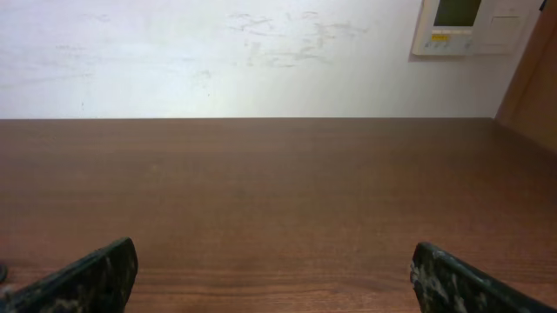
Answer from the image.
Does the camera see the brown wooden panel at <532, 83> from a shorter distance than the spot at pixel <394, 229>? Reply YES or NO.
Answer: NO
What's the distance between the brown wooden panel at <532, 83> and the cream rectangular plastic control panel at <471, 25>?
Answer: about 17.8 cm
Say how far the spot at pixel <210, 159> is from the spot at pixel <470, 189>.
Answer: about 40.2 cm
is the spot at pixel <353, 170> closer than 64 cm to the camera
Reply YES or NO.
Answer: YES
